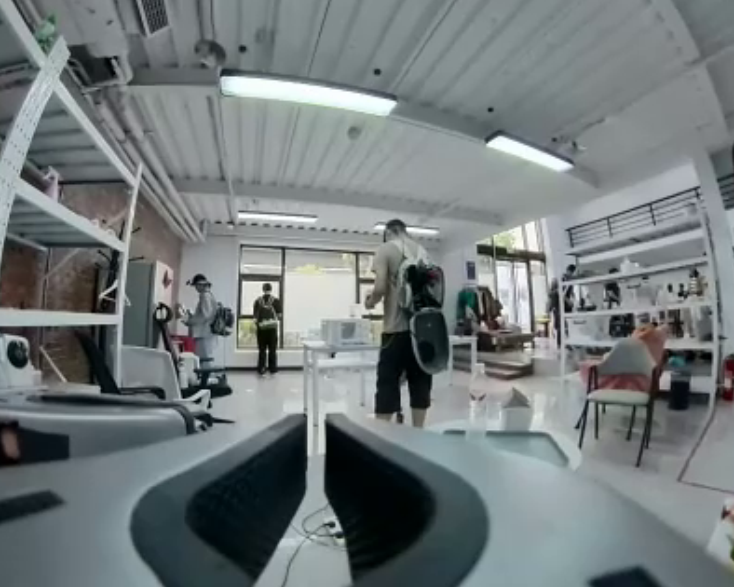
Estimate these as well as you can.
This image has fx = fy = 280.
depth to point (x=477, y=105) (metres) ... 2.23
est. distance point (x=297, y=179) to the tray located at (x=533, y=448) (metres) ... 3.67
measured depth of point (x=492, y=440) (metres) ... 0.82
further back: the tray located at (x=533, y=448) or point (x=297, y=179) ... point (x=297, y=179)
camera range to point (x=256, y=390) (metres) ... 3.62
